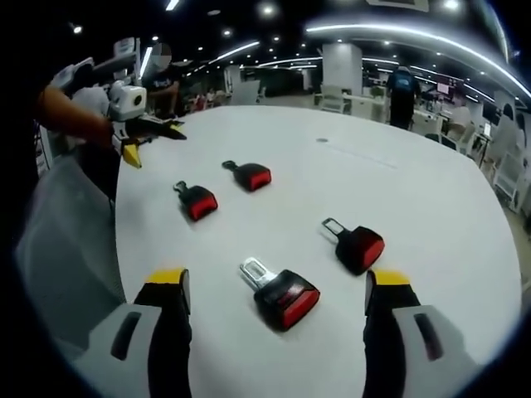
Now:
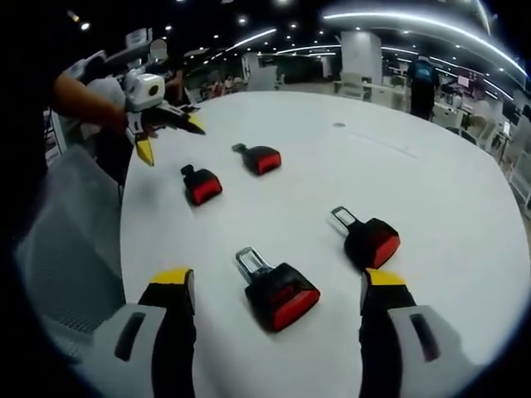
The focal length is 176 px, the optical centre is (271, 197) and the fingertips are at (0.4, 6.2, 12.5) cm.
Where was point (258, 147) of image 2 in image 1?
[248, 164]
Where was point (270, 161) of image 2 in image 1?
[260, 178]
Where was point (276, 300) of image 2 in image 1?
[282, 302]
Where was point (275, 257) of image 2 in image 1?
[276, 264]
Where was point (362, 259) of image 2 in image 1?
[353, 262]
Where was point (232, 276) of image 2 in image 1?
[238, 284]
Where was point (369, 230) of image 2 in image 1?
[356, 236]
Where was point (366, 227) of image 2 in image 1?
[353, 234]
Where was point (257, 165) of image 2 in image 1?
[249, 182]
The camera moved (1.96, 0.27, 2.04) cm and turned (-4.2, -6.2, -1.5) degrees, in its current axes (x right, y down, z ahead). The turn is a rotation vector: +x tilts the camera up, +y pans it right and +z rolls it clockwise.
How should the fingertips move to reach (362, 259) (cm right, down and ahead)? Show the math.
In image 1: (353, 262)
Lens distortion: too large to triangulate
Estimated depth: about 14.7 cm
Right of the camera: about 8.9 cm
Down from the camera: about 6.0 cm
Offset = (right, down, depth) - fingertips = (8.9, 6.0, 14.7) - (0.4, 6.2, 12.5) = (8.5, -0.2, 2.2) cm
Between the fingers? no
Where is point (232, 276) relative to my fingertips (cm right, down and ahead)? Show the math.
In image 1: (238, 284)
Lens distortion: small
Corrected for the turn = (238, 284) rotated by (4.2, 6.2, 1.5) degrees = (256, 267)
Disparity in x = 256 - 232 = 24 px
Pixels from centre = 256 - 271 = -15 px
Depth = (focal length * move right - pixels from centre * move ahead) / disparity = (176 * 1.96 - (-15) * 2.04) / 24 = (344.96 - (-30.6)) / 24 = 375.56 / 24 = 15.6 cm
Right of the camera: about -3.7 cm
Down from the camera: about 7.7 cm
Offset = (right, down, depth) - fingertips = (-3.7, 7.7, 15.6) - (0.4, 6.2, 12.5) = (-4.1, 1.5, 3.1) cm
Between the fingers? no
